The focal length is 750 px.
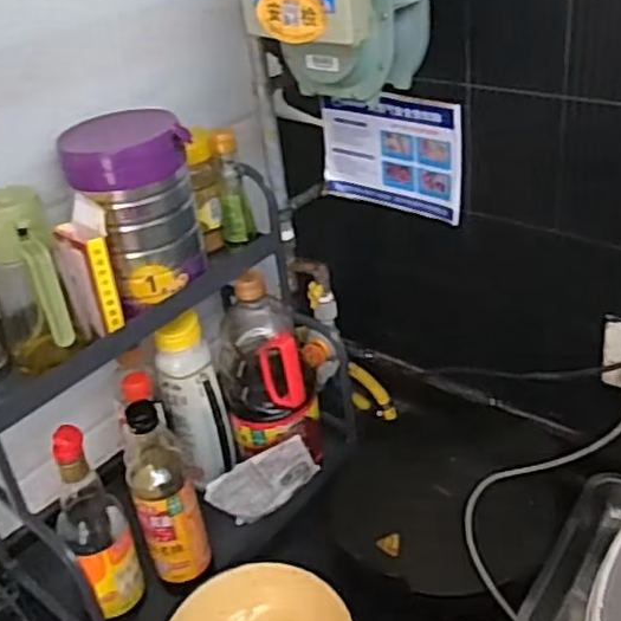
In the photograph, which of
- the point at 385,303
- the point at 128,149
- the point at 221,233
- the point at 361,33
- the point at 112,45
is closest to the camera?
the point at 361,33

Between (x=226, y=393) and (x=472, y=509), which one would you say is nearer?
(x=472, y=509)

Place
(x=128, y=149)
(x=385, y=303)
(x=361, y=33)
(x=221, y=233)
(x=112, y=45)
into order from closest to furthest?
(x=361, y=33) < (x=128, y=149) < (x=112, y=45) < (x=221, y=233) < (x=385, y=303)

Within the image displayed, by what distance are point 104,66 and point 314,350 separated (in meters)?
0.45

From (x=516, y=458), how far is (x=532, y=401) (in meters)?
0.12

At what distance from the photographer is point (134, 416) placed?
770mm

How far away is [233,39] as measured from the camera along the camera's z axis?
906 millimetres

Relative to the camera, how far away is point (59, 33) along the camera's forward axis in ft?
2.52

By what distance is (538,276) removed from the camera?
95.2 cm

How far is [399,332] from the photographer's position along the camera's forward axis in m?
1.09

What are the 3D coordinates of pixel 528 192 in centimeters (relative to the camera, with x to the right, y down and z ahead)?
(24.4, -13.3, 82.9)

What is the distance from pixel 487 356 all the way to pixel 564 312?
0.431 feet

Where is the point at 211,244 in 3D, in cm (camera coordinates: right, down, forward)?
(-12.0, -8.1, 90.8)

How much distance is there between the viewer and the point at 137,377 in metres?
0.82

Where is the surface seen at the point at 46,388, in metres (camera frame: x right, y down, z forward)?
(-0.256, 0.075, 0.744)

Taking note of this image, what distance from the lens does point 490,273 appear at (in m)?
1.00

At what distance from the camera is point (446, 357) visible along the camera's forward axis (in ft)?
3.49

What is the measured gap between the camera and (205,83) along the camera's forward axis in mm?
904

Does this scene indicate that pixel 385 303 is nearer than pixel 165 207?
No

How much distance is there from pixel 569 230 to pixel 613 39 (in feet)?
0.70

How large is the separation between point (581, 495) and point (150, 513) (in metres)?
0.49

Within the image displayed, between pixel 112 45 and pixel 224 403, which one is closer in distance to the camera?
pixel 112 45

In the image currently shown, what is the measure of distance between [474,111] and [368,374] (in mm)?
442
